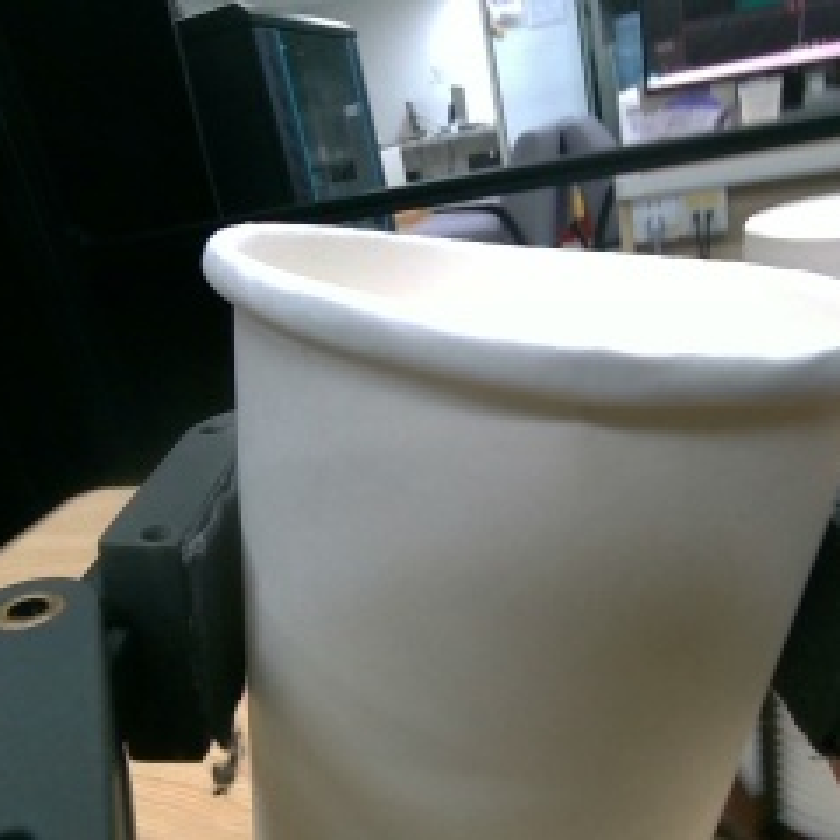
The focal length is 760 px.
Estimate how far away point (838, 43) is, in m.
1.545
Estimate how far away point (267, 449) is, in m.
0.065
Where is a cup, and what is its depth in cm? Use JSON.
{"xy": [547, 425], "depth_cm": 5.1}
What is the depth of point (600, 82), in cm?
440.8
